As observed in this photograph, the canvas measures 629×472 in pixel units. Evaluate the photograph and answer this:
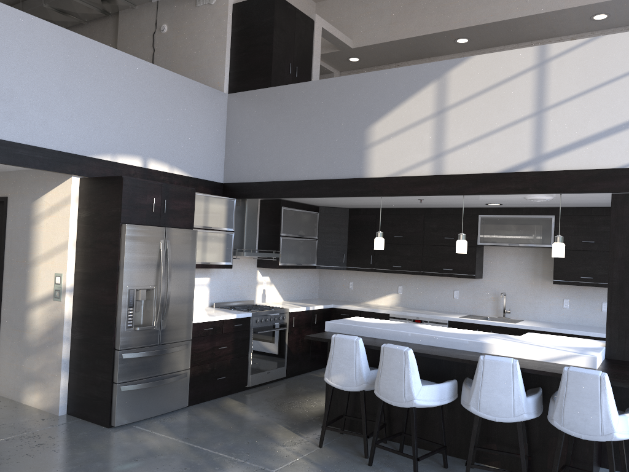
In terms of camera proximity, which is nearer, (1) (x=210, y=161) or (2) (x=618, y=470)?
(2) (x=618, y=470)

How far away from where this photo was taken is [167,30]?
7.29m

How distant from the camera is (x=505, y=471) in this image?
147 inches

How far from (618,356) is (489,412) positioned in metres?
1.36

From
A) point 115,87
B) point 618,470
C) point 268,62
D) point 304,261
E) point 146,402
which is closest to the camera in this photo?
point 618,470

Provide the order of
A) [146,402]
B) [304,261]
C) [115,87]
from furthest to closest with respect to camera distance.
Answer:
1. [304,261]
2. [115,87]
3. [146,402]

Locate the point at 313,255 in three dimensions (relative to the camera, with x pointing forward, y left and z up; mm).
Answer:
(7807, 13, -166)

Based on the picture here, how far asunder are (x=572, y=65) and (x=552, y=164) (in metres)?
0.84

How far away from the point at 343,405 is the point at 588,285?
3.30m

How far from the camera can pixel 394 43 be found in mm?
7715

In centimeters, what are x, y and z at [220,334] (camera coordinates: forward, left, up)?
(576, 100, -95)

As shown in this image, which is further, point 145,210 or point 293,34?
point 293,34

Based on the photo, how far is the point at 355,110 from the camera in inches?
225

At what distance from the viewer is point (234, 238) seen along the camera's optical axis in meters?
6.70

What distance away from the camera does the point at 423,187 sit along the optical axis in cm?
524

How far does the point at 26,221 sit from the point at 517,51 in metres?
4.92

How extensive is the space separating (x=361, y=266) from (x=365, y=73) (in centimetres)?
302

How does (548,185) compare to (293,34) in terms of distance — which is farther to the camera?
(293,34)

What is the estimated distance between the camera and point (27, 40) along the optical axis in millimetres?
4605

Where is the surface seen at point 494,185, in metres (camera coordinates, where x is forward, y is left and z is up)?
(4.87, -1.61, 0.53)

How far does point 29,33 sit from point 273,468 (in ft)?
13.4

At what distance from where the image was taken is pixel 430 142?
17.2ft

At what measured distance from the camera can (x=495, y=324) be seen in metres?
6.46
